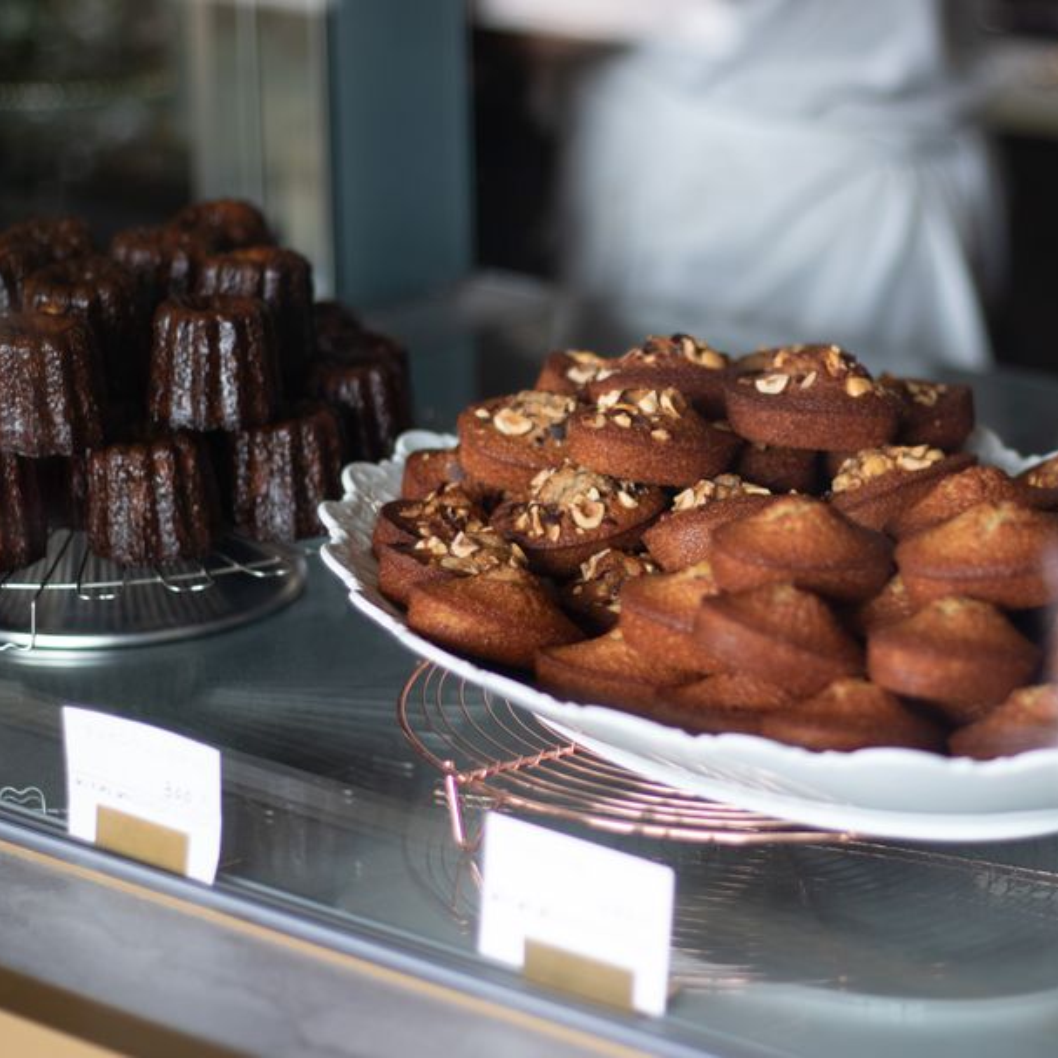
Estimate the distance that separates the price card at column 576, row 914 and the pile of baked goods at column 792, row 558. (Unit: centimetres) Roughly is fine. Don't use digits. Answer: Sixteen centimetres.
